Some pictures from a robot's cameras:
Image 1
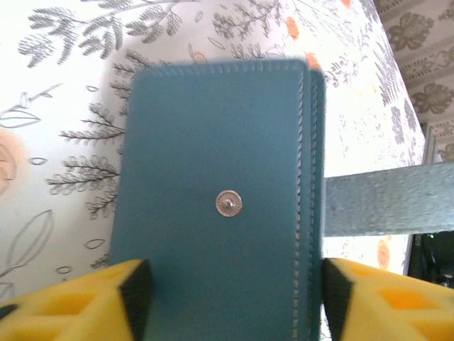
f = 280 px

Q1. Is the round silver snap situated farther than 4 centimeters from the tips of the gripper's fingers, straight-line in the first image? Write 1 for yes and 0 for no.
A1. 0

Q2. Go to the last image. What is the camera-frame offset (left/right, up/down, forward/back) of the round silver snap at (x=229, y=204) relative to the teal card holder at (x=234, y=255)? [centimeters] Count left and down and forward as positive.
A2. [0.2, -1.6, 0.3]

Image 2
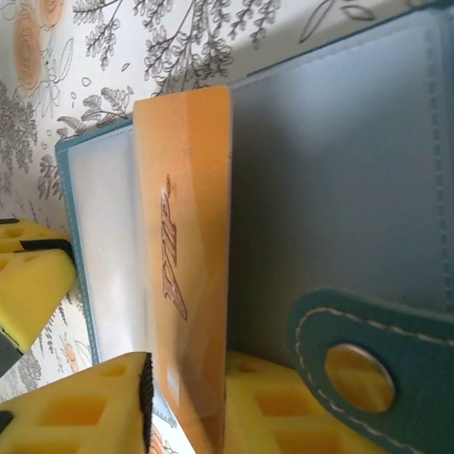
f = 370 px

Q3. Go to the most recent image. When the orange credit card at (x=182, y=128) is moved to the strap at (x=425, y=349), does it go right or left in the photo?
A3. right

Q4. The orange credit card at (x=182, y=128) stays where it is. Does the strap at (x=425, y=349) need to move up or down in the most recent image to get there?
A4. up

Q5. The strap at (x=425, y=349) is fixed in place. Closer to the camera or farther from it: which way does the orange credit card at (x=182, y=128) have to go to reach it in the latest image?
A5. closer

